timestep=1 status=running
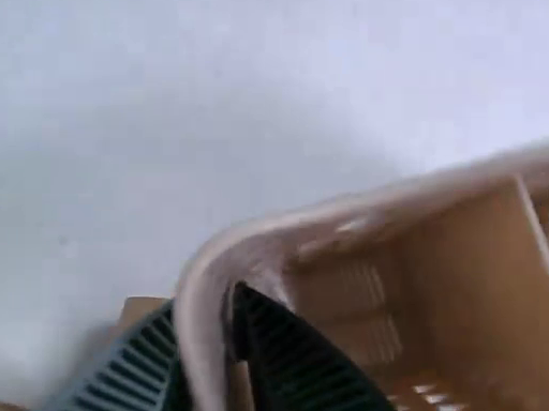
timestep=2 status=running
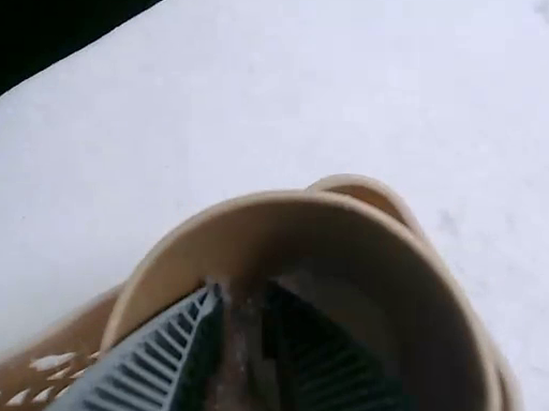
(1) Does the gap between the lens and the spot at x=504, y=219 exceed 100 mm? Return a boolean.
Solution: true
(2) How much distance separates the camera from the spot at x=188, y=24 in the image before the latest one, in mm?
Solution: 267 mm.
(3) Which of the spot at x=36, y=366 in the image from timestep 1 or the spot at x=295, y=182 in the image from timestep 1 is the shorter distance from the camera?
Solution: Pretty sure it's the spot at x=36, y=366 in the image from timestep 1.
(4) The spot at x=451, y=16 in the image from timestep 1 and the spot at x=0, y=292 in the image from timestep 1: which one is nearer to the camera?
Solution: I'd say the spot at x=0, y=292 in the image from timestep 1.
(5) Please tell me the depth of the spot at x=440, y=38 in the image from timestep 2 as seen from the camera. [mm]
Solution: The spot at x=440, y=38 in the image from timestep 2 sits about 304 mm away.
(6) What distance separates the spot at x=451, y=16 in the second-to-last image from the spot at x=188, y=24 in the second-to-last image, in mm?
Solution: roughly 152 mm
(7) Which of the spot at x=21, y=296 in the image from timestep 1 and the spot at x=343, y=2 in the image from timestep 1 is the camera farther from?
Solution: It's the spot at x=343, y=2 in the image from timestep 1.
